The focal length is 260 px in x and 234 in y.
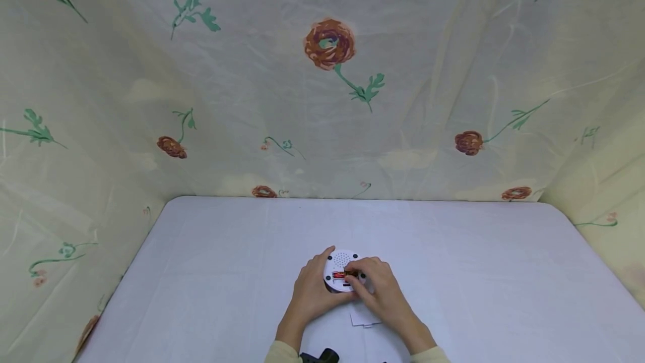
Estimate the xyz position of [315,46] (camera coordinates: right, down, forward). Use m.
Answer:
(0.008, -0.216, 0.368)

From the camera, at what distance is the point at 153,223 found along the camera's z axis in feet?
2.058

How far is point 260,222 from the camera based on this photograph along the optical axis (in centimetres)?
63.4

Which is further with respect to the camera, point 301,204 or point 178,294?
point 301,204

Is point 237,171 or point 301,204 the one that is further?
point 301,204

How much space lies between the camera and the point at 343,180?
2.021 ft

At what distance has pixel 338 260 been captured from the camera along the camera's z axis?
1.670ft

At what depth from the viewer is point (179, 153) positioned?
572 mm

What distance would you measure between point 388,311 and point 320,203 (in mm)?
332

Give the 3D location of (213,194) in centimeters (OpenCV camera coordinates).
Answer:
(-25.6, 3.4, 68.7)

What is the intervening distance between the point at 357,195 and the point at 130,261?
538 millimetres

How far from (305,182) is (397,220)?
24.8 centimetres

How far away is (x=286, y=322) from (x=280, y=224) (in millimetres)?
249

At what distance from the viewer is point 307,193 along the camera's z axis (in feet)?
2.207

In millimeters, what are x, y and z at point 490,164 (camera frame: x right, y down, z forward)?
(380, -41, 543)

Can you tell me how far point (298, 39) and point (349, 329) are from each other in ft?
1.729

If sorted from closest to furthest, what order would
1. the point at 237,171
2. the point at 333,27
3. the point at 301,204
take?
the point at 333,27
the point at 237,171
the point at 301,204

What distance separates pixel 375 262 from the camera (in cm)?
46.2

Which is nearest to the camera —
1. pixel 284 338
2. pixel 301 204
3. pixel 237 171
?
pixel 284 338

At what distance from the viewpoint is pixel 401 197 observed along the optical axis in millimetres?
666

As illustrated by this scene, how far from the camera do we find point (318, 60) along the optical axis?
1.260ft

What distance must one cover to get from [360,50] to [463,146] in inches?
12.14

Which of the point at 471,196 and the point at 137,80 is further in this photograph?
the point at 471,196
